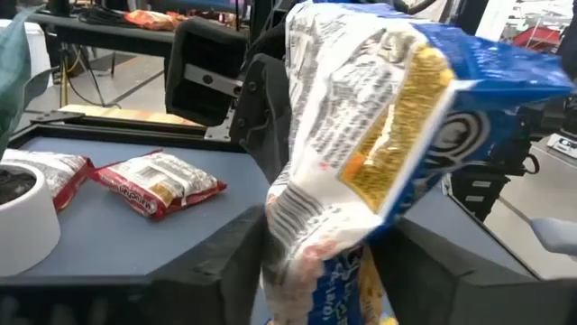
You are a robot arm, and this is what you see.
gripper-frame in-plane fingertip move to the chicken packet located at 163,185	left 17 cm / down 9 cm
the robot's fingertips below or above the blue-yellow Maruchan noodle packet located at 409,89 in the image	below
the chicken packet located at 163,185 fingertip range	31 cm
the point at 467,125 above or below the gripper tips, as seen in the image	above
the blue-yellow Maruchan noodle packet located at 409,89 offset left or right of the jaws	right 2 cm
